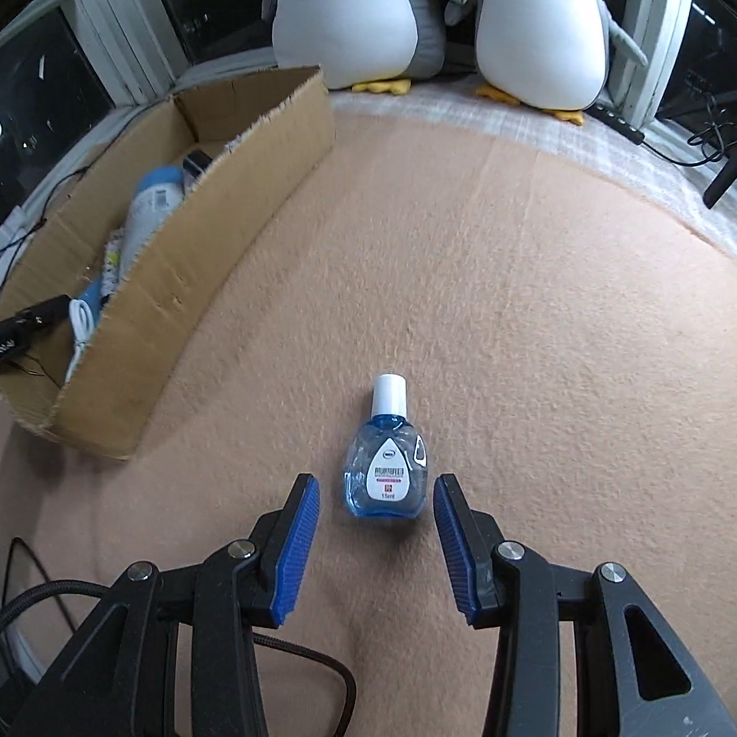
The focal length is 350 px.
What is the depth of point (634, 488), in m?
0.124
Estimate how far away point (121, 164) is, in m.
0.181
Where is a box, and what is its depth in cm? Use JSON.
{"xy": [277, 116], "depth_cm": 13.4}
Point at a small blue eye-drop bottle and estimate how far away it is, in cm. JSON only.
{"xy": [388, 456], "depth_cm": 12.2}
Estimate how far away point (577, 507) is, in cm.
12.5
